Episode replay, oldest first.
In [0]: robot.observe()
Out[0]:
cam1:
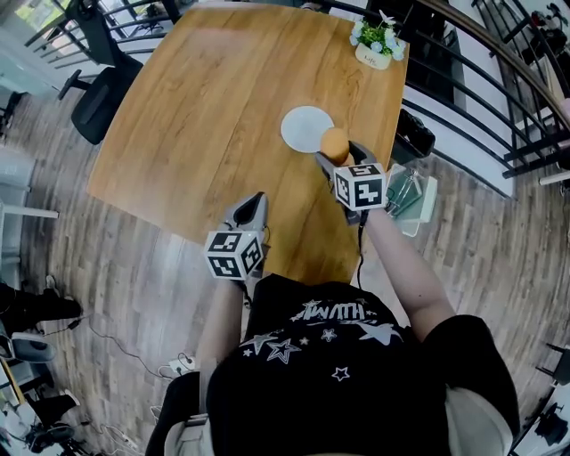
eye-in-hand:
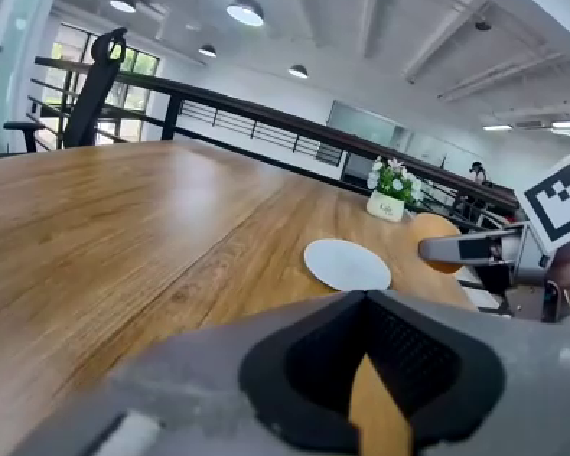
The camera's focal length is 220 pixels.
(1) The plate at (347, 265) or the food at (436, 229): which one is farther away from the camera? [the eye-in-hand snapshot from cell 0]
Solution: Depth comparison of the plate at (347, 265) and the food at (436, 229): the farther is the plate.
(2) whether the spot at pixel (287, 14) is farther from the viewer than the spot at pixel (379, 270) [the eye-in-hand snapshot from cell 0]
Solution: Yes.
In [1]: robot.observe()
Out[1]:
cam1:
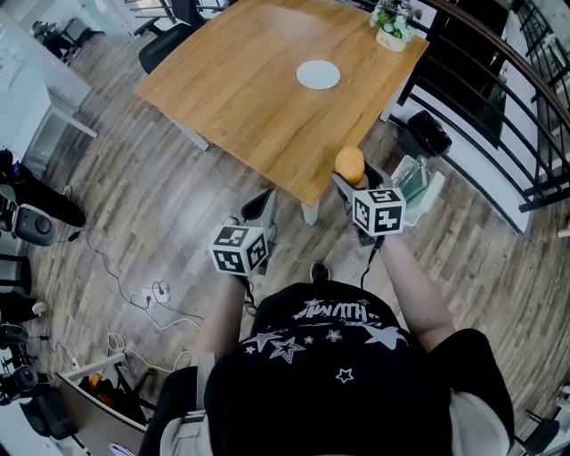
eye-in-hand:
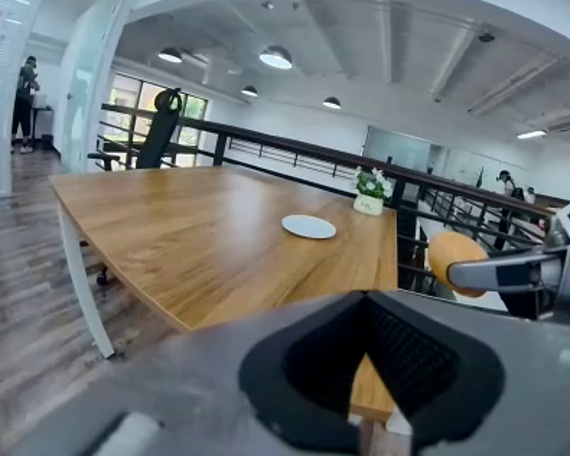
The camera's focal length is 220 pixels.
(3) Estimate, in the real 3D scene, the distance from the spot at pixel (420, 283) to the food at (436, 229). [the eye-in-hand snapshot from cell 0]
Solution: In the real scene, the spot at pixel (420, 283) and the food at (436, 229) are separated by 0.189 m, point to point.
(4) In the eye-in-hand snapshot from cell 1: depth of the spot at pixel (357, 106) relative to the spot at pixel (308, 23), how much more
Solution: The additional distance from the camera to the spot at pixel (357, 106), beyond the spot at pixel (308, 23), is 1.612 m.
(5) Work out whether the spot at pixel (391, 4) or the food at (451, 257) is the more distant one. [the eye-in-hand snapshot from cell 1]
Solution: Of the spot at pixel (391, 4) and the food at (451, 257), the one sitting further away is the spot at pixel (391, 4).
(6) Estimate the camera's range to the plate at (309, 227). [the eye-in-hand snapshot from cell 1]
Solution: The scene depth at the plate at (309, 227) is 0.623 m.
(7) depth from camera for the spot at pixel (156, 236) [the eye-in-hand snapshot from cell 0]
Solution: Measured from the camera, the spot at pixel (156, 236) is 0.331 m away.
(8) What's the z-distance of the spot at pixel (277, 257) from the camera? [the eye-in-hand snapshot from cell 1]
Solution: The camera sees the spot at pixel (277, 257) at a depth of 0.472 m.
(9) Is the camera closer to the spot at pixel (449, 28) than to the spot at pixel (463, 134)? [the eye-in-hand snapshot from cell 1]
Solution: Yes.
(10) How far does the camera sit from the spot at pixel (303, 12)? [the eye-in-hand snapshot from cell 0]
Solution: The spot at pixel (303, 12) has a depth from the camera of 2.970 m.
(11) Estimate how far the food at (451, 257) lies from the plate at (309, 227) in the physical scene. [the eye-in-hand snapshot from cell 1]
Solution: The Euclidean distance from the plate at (309, 227) to the food at (451, 257) measures 0.446 m.
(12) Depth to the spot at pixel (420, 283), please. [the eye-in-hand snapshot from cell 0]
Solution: The distance between the lens and the spot at pixel (420, 283) is 0.368 m.
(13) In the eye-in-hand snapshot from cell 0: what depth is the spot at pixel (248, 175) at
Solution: Looking through the camera, the spot at pixel (248, 175) is about 0.709 m away.
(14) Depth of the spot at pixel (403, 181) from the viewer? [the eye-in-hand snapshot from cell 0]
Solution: The camera sees the spot at pixel (403, 181) at a depth of 0.577 m.
